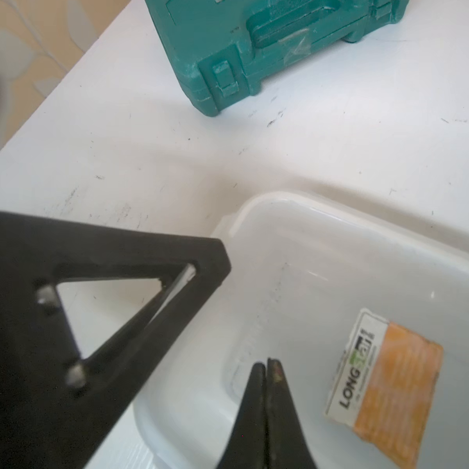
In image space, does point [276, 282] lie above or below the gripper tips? above
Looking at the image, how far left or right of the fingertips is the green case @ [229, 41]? 3.1 cm left
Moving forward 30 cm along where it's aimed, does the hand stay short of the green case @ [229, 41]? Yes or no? no
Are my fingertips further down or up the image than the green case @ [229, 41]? down
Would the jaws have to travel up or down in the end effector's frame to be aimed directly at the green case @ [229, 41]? up
